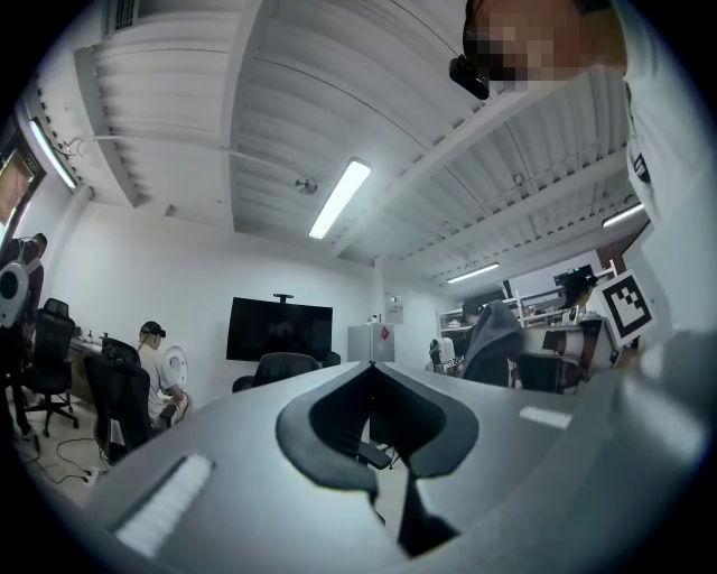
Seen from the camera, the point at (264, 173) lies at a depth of 6.1 ft.
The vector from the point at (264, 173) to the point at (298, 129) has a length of 2.5 ft.
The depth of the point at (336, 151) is 5.6 ft.
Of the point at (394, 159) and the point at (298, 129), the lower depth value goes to the point at (298, 129).
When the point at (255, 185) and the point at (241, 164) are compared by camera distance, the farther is the point at (255, 185).
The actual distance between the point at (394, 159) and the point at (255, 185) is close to 6.3 ft.
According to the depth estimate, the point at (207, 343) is 6.1 ft from the camera.
